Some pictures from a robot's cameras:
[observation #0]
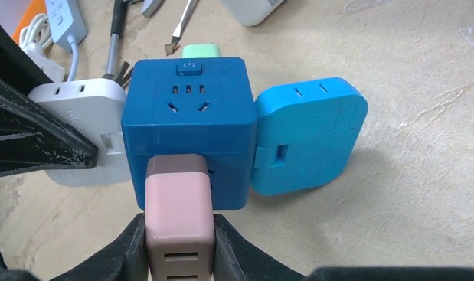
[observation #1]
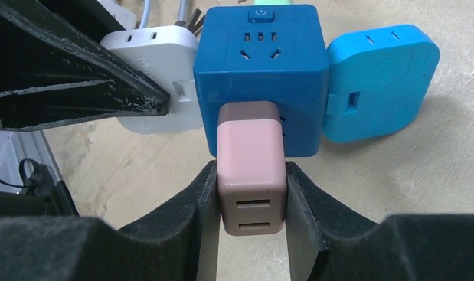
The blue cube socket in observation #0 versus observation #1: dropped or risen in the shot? dropped
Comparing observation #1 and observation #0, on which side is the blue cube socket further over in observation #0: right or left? left
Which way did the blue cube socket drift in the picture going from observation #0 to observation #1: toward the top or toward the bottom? toward the top
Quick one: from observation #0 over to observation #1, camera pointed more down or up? down
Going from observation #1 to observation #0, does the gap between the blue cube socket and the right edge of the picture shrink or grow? grow
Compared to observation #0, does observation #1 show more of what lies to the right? no
